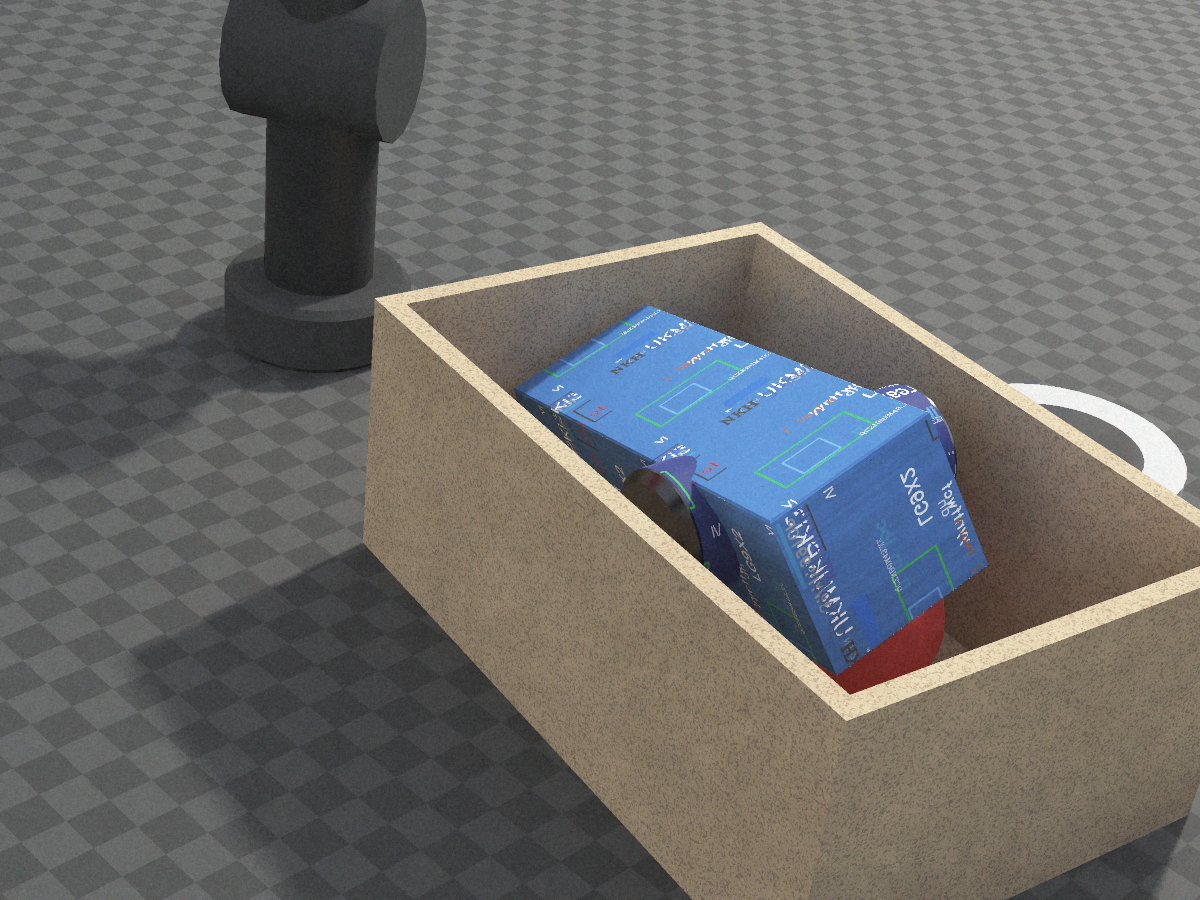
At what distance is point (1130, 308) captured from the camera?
1147 millimetres

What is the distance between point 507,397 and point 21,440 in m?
0.28

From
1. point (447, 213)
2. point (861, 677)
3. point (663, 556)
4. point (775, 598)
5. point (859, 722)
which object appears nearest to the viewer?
point (859, 722)

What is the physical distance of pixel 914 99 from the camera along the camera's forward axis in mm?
1409

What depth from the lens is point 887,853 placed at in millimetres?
648

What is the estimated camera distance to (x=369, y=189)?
3.173 ft

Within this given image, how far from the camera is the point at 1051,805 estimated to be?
0.69m

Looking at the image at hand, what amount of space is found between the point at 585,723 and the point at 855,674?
11.1 centimetres

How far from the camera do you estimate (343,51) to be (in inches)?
35.62

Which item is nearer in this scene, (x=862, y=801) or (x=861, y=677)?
(x=862, y=801)

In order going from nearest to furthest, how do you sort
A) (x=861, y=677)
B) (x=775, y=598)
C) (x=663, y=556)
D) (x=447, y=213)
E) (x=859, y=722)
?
(x=859, y=722)
(x=663, y=556)
(x=775, y=598)
(x=861, y=677)
(x=447, y=213)

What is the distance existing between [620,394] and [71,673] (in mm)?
243

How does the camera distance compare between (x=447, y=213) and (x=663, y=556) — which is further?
(x=447, y=213)

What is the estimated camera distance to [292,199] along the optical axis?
0.96 m

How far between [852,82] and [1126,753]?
810mm

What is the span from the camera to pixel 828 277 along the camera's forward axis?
33.89 inches

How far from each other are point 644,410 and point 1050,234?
52.9cm

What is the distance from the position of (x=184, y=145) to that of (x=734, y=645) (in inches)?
27.19

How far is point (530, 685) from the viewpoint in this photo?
0.76 meters

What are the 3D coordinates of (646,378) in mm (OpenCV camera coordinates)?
(19, -29, 807)

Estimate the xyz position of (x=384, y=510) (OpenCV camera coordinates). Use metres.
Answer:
(-0.092, 0.026, 0.836)

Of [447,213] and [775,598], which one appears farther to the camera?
[447,213]

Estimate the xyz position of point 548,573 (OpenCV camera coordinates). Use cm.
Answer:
(-1.9, 4.6, 72.9)
